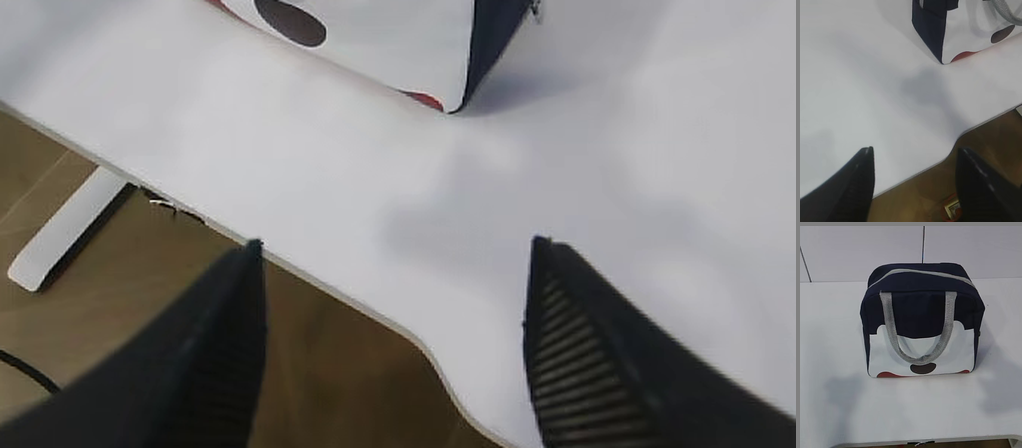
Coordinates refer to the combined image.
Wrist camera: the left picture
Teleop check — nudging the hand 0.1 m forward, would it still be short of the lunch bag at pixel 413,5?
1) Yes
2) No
1
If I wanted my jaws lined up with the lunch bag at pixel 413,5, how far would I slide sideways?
0.017 m to the right
